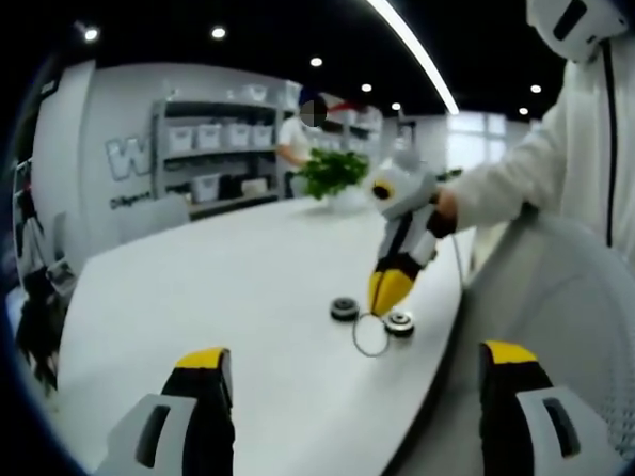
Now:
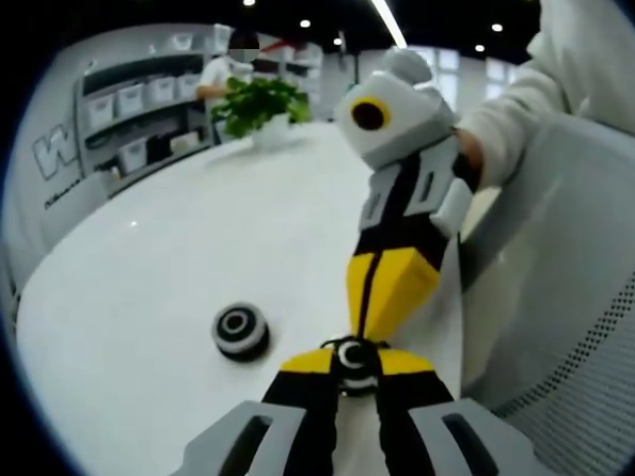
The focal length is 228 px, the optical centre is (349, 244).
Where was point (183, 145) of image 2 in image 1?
[252, 189]
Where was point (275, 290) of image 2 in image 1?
[359, 297]
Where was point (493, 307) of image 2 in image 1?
[474, 315]
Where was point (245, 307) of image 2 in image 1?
[349, 298]
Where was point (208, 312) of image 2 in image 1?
[321, 302]
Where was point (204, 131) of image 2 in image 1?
[271, 181]
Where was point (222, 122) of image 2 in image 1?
[295, 179]
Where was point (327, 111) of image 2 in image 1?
hidden
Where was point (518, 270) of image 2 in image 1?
[488, 294]
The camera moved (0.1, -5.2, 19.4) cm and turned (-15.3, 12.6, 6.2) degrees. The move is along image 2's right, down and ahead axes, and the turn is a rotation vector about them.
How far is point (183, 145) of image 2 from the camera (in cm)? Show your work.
In image 1: (252, 189)
Lens distortion: too large to triangulate
Estimated depth ≈ 175.9 cm
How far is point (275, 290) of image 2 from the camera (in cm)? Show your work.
In image 1: (359, 297)
Lens distortion: small
Without the rotation = (359, 297) rotated by (15.3, -12.6, -6.2) degrees = (311, 237)
Parallax in y = 237 - 290 = -53 px
Pixels from centre = 237 - 244 = -7 px
Depth = (focal length * move down - pixels from centre * move ahead) / parallax = (228 * (-5.2) - (-7) * 19.4) / (-53) = (-1185.6 - (-135.8)) / (-53) = -1049.8 / (-53) = 19.8 cm
